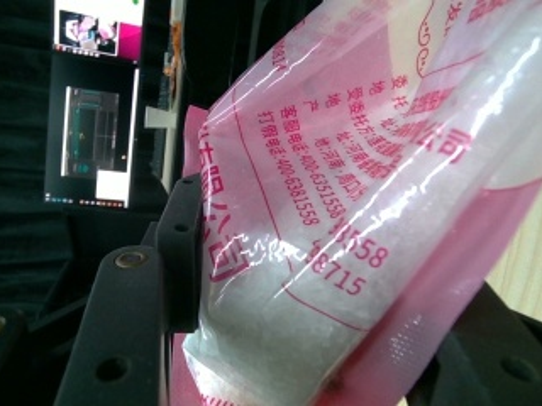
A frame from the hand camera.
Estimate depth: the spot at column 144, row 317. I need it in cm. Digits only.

6

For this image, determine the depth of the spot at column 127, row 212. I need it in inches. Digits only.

65

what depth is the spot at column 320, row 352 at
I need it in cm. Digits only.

7

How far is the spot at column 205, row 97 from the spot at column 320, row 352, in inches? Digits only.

43

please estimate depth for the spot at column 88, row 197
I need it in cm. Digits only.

159

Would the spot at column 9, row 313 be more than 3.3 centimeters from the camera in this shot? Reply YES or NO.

YES

